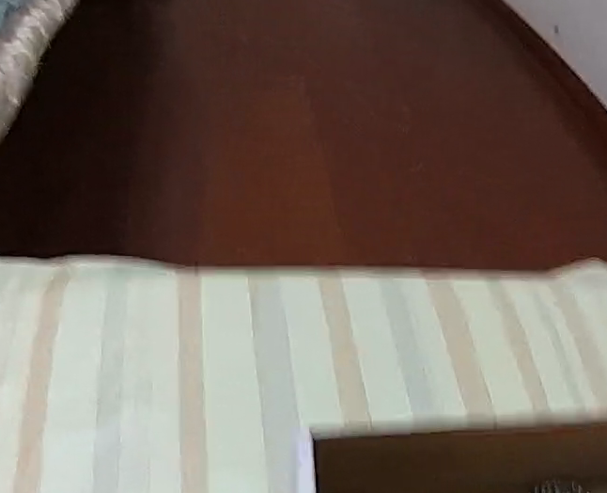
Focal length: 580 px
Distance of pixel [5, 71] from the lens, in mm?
611
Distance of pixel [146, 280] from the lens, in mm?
333
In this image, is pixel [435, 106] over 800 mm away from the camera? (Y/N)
Y
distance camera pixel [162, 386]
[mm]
280
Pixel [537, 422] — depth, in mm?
197
